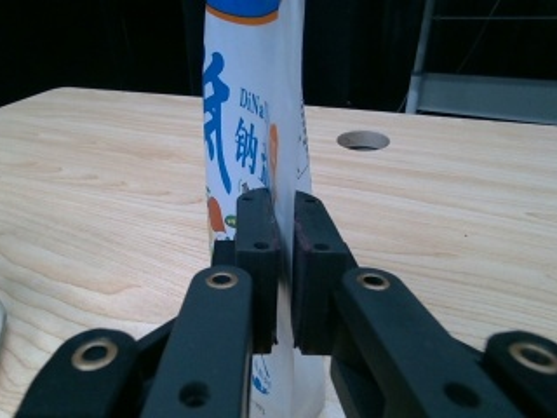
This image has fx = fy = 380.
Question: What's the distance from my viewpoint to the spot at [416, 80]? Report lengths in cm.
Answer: 146.1 cm

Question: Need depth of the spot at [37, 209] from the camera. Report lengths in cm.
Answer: 29.4 cm

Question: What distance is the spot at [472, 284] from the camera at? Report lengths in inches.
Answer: 8.4 in

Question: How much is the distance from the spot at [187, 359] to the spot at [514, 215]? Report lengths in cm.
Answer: 27.6 cm

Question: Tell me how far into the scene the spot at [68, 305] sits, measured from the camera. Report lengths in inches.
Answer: 8.1 in

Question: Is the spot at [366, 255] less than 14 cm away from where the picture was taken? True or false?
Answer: false

